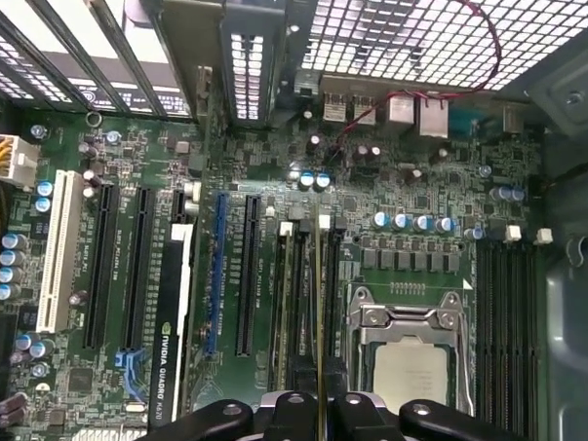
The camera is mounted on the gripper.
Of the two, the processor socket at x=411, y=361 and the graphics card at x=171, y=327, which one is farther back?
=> The processor socket
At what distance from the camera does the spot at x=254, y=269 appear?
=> 22.3 centimeters
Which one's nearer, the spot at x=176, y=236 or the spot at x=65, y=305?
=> The spot at x=176, y=236
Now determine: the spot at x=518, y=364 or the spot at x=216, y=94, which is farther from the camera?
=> The spot at x=518, y=364
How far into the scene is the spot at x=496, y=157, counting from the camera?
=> 25.1 centimeters
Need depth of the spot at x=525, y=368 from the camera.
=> 23.2 centimeters
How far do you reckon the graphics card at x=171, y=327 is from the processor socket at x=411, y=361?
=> 14.1 centimeters
